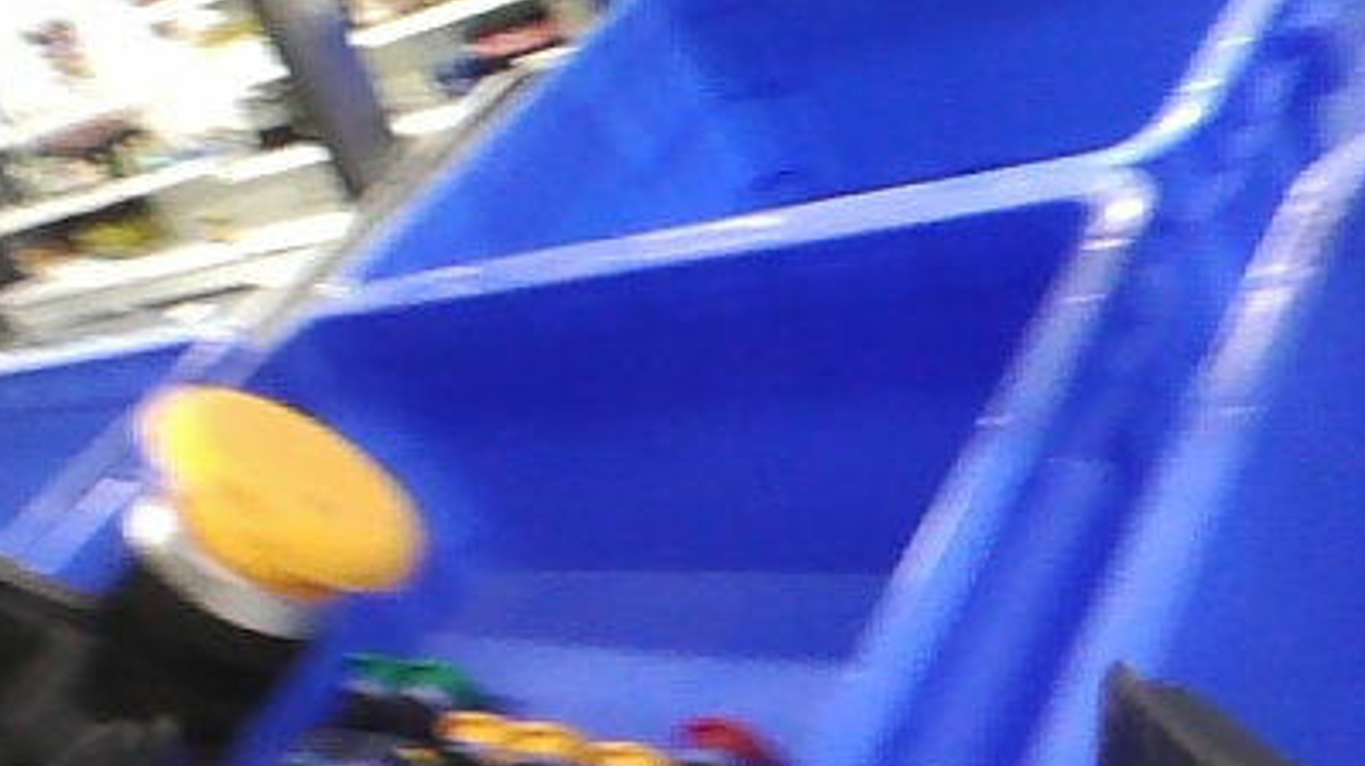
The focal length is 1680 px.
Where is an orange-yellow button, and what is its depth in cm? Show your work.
Position in the image: (285, 504)
Edge pixels: (143, 421), (408, 572)
Size in pixels = sqrt((408 - 143)**2 + (572 - 421)**2) = 305 px
Real size ~ 3.9 cm
Depth = focal length * real size / size in pixels = 1680 * 3.9 / 305 = 21.5 cm
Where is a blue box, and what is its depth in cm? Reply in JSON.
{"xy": [1188, 1], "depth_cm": 79.3}
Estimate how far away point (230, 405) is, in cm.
22.7
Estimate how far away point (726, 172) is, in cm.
99.2
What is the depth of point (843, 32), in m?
0.912
